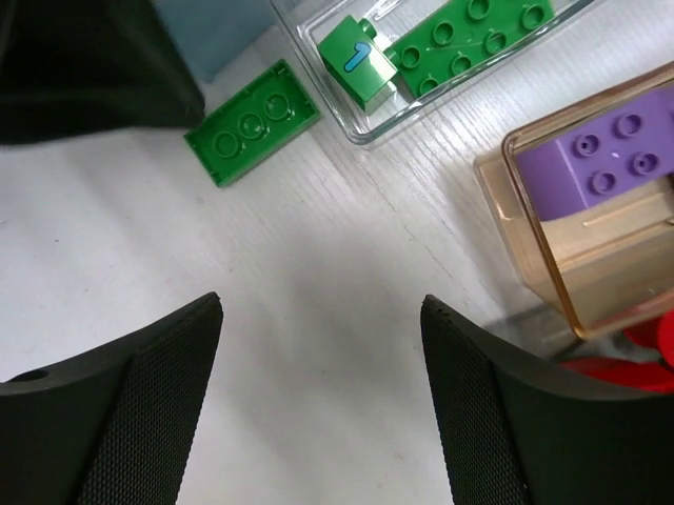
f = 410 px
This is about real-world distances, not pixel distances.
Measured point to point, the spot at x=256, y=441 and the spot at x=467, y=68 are 23 cm apart.
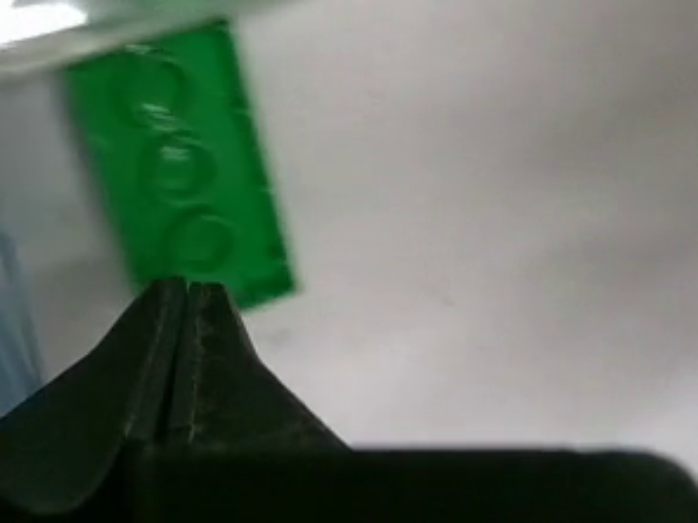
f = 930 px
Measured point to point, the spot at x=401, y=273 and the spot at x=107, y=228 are 7 cm apart.
